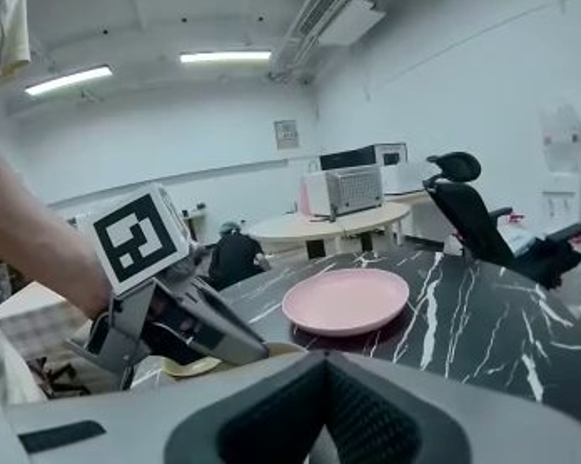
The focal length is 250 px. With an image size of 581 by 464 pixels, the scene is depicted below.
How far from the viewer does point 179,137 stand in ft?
13.767

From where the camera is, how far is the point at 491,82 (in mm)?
1526

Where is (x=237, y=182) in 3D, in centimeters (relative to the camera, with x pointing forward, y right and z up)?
(466.0, -98.7, 91.2)

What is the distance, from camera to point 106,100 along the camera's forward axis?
369.0 cm

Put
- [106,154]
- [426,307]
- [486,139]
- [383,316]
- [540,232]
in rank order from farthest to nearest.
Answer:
[106,154]
[486,139]
[540,232]
[426,307]
[383,316]

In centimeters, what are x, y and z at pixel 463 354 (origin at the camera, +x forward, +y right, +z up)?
(27.6, 23.2, -17.1)

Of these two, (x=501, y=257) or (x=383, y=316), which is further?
(x=501, y=257)

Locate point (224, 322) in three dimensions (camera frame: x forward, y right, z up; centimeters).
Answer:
(21.8, -6.0, -8.1)

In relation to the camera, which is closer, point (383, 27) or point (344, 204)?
point (344, 204)

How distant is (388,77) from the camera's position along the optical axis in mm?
2728

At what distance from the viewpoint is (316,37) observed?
2.895 metres

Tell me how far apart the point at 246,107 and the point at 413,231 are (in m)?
3.643

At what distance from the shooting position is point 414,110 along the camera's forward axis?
2.456 metres

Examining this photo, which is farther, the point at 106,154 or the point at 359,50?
the point at 106,154

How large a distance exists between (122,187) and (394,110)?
4.439 meters

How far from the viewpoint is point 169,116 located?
160.27 inches

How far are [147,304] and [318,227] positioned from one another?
1.080m

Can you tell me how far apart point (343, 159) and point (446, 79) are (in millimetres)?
1347

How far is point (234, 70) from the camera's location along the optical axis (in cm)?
403.5

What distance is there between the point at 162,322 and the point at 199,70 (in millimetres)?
4839

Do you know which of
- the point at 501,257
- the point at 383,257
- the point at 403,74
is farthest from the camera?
the point at 403,74

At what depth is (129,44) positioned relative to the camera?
110.35 inches

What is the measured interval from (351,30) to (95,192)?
4.689 meters
